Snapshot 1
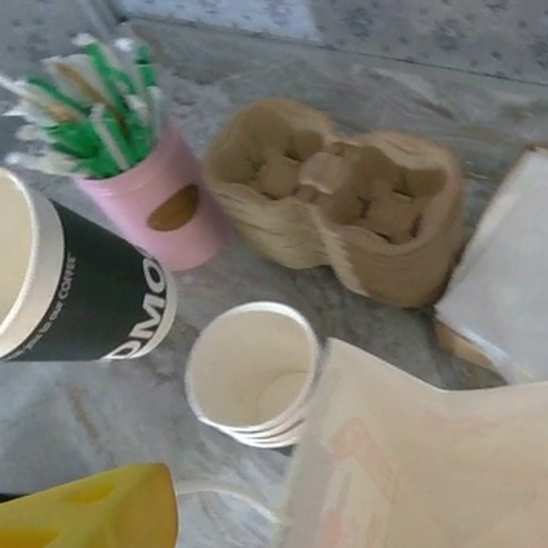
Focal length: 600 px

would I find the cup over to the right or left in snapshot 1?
Left

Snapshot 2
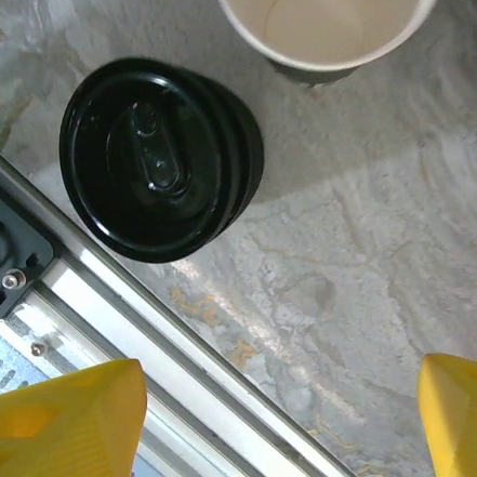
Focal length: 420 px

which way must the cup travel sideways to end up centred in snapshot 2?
Left

